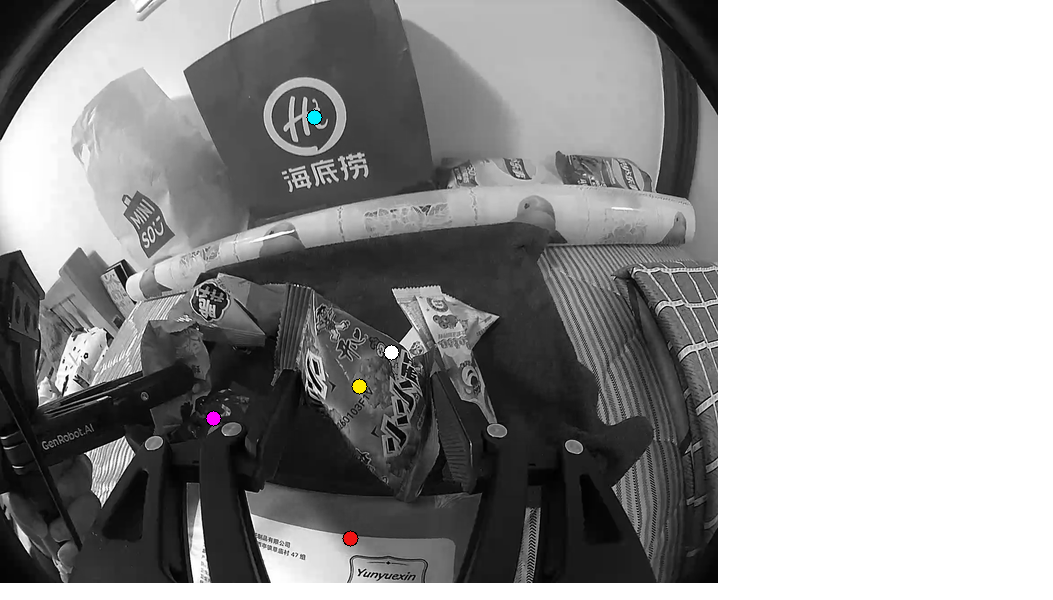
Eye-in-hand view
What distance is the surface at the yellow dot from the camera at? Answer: Looks like 0.097 metres.
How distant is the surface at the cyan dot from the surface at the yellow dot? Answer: The distance is about 0.243 metres.
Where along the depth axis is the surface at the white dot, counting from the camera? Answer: Estimated at 0.109 metres.
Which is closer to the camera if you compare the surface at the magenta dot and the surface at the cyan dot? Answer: It looks like the surface at the magenta dot is nearer.
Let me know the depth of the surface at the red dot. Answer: I'd say 0.074 metres.
